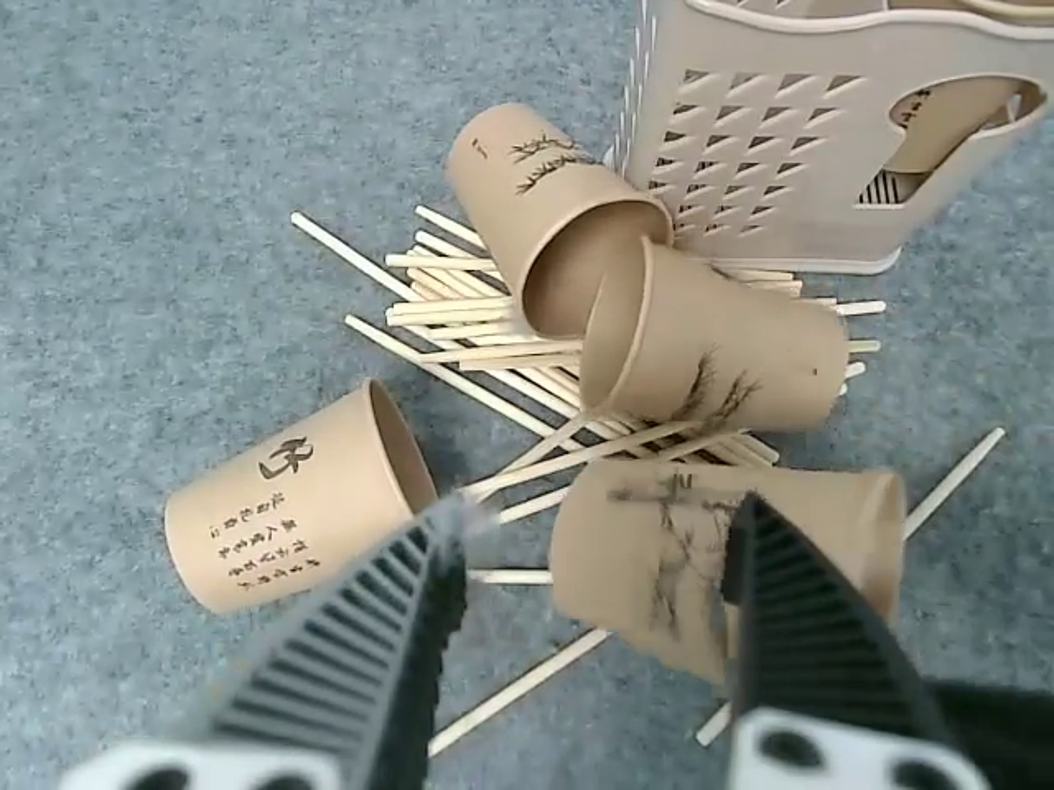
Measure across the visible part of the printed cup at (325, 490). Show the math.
Actual size ≈ 10.4 cm
Edge pixels: (180, 574), (414, 440)
Size in the image = √((414 - 180)² + (574 - 440)²) = 270 px
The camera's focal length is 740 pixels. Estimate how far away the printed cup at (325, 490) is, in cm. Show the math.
Depth = focal length · actual size / size in the image = 740 · 10.4 / 270 = 28.5 cm
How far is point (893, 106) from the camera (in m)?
0.253
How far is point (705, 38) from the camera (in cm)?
22.8
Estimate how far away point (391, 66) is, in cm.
40.0
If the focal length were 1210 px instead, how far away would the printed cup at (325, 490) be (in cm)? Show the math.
Depth = focal length · actual size / size in the image = 1210 · 10.4 / 270 = 46.6 cm
